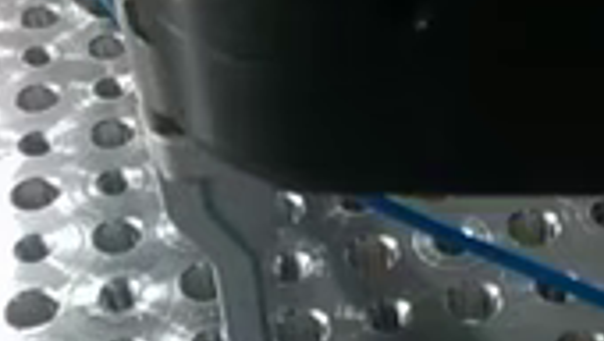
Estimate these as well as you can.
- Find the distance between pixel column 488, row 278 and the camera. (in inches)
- 6.9 inches
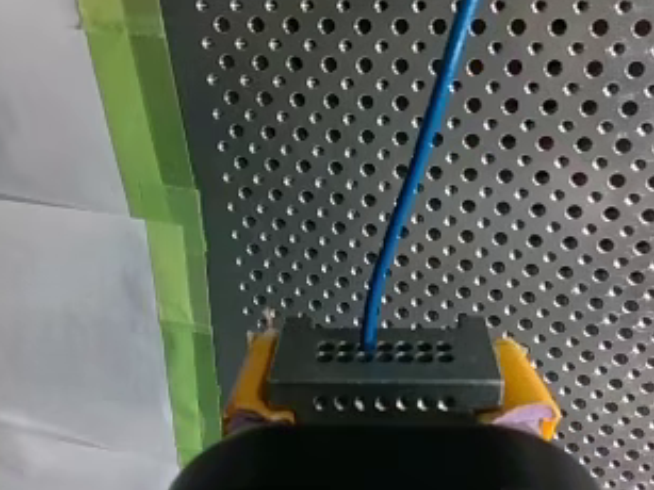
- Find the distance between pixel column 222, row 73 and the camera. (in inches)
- 14.9 inches
